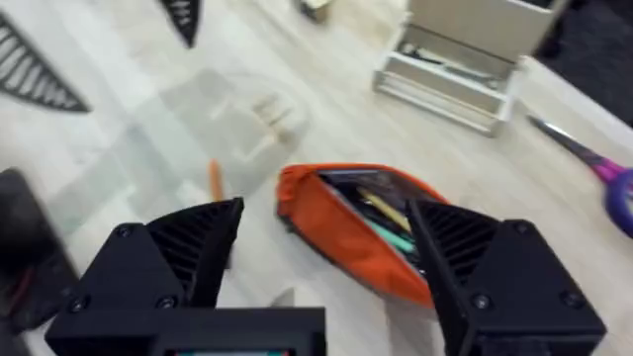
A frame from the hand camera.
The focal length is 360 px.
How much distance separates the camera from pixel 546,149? About 50.4 cm
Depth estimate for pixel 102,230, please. About 43.9 cm
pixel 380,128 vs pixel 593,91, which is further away Pixel 593,91
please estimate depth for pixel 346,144 About 50.0 cm
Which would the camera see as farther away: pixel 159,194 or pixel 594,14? Pixel 594,14
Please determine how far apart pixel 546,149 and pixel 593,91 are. About 163.3 cm
